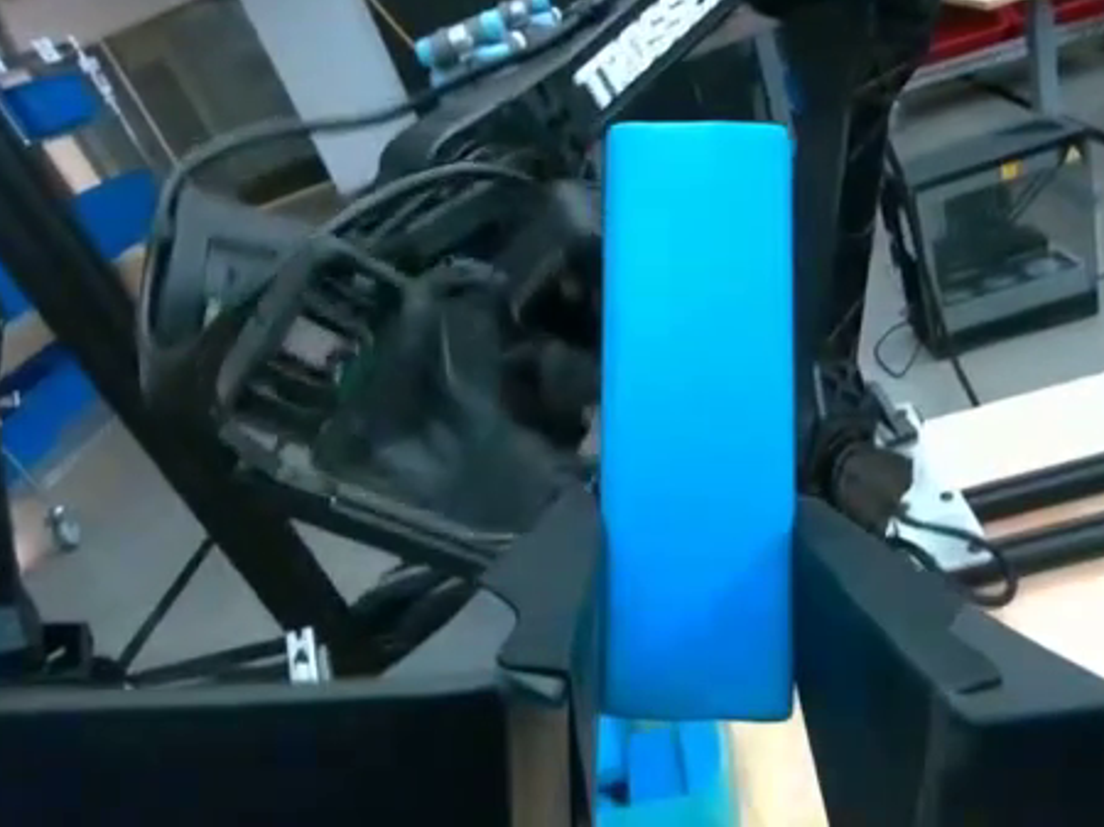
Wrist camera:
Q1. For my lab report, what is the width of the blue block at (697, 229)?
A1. Around 0.023 meters, I'd say.

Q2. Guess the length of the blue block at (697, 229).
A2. Probably 0.072 meters.

